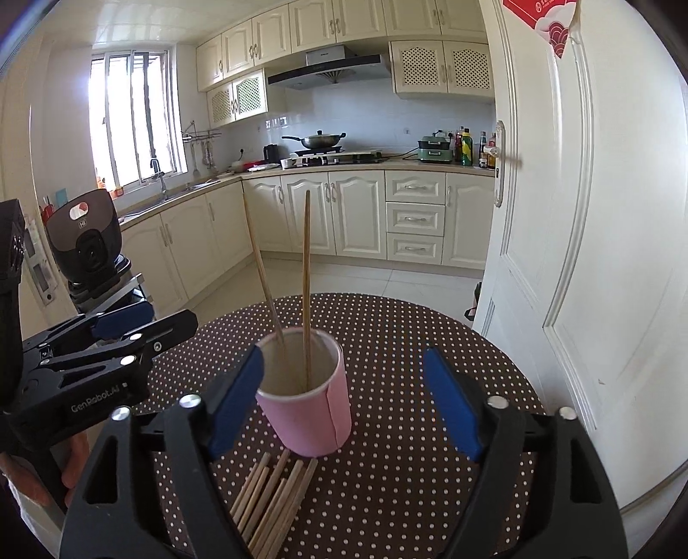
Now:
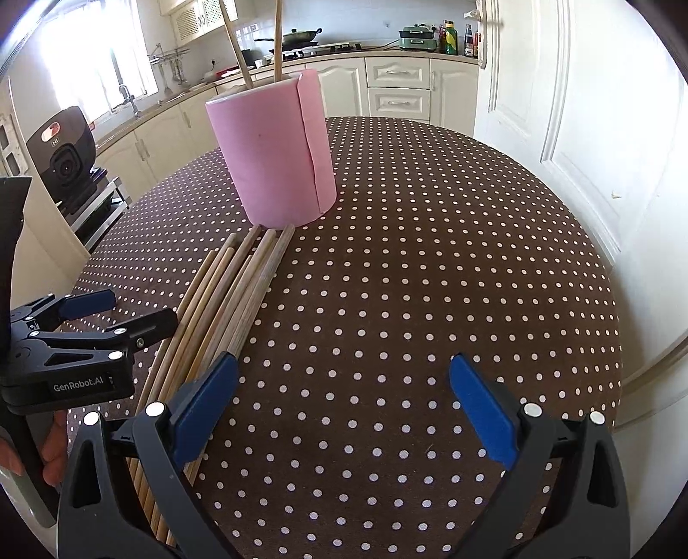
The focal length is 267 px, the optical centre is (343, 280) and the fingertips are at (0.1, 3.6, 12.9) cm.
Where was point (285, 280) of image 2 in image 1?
[310, 503]
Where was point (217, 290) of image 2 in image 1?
[260, 503]
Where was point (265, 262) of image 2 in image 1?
[296, 489]
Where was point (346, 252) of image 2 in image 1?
[355, 487]
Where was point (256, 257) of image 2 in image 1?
[290, 484]
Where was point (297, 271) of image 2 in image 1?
[320, 498]
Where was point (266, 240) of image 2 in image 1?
[297, 470]
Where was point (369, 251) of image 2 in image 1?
[372, 488]
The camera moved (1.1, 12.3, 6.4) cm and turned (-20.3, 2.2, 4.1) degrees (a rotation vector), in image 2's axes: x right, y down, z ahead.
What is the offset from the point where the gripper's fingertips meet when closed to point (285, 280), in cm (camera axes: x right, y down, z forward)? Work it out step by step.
Match in image 1: (310, 503)
Lens distortion: too large to triangulate
Depth ≈ 15.9 cm
Right of the camera = (x - centre x) * depth / focal length = (285 - 343) * 15.9 / 267 = -3.5 cm
Down from the camera = (y - centre y) * depth / focal length = (280 - 280) * 15.9 / 267 = 0.0 cm
Offset = (right, down, depth) - fingertips = (-3.5, 0.0, 15.9) - (0.1, 3.6, 12.9) = (-3.6, -3.6, 3.0) cm
Between the fingers? no
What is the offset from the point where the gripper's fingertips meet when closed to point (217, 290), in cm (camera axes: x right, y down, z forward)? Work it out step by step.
Match in image 1: (260, 503)
Lens distortion: too large to triangulate
Depth ≈ 15.4 cm
Right of the camera ≈ -7.9 cm
Down from the camera ≈ 0.6 cm
Offset = (right, down, depth) - fingertips = (-7.9, 0.6, 15.4) - (0.1, 3.6, 12.9) = (-8.0, -3.0, 2.5) cm
Between the fingers? no
